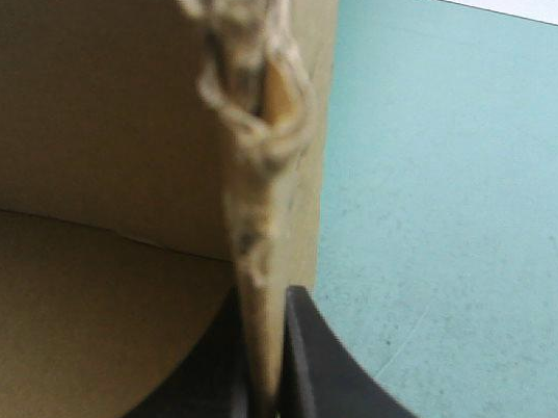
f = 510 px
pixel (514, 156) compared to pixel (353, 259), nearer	Pixel (353, 259).
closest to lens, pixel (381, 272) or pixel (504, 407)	Pixel (504, 407).
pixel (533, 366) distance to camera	26 centimetres.
